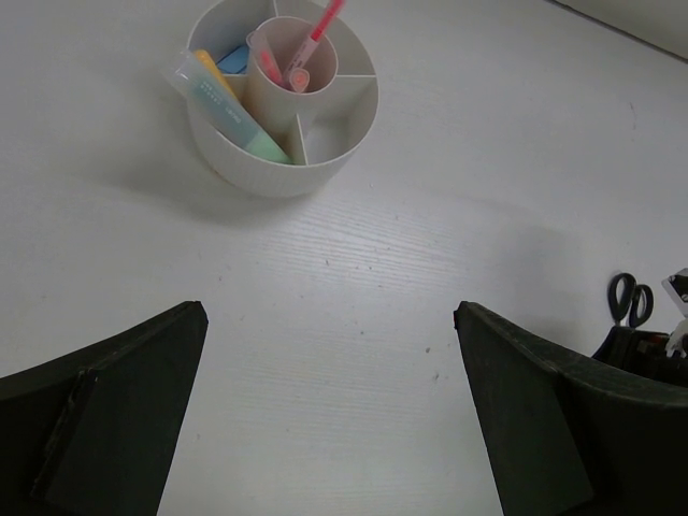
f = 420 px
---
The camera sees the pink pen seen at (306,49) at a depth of 30.5 centimetres.
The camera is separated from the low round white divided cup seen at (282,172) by 31.5 centimetres.
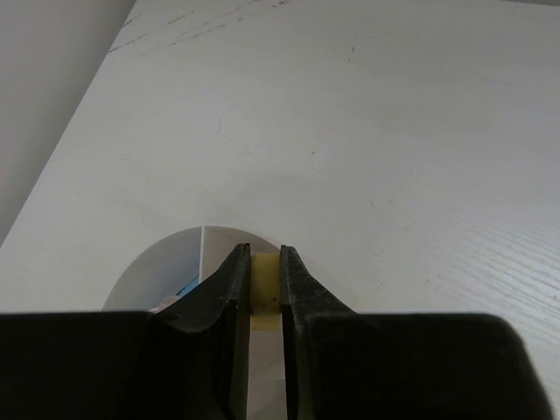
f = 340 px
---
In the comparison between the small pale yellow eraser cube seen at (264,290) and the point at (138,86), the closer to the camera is the small pale yellow eraser cube seen at (264,290).
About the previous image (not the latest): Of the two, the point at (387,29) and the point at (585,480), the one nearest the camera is the point at (585,480).
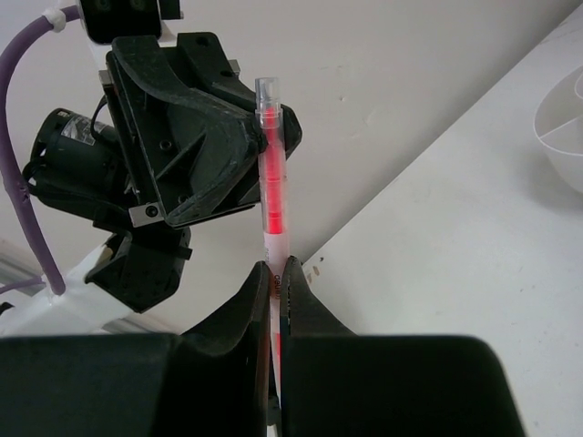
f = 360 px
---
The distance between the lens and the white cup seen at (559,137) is 36.1 centimetres.
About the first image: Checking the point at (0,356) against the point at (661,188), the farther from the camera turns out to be the point at (661,188).
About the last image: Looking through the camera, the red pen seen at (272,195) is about 13.2 centimetres away.
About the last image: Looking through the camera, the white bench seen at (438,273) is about 47.5 centimetres away.
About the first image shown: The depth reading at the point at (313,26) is 30.6 centimetres.
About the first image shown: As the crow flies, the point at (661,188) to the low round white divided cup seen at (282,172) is 54.9 centimetres.
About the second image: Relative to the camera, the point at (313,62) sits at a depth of 29.6 centimetres.
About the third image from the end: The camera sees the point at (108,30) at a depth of 37.1 centimetres.
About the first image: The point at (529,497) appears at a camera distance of 9.3 centimetres.
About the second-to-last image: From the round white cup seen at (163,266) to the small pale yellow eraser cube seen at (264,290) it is 11.6 centimetres.
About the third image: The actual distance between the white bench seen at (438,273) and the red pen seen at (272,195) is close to 40.5 centimetres.
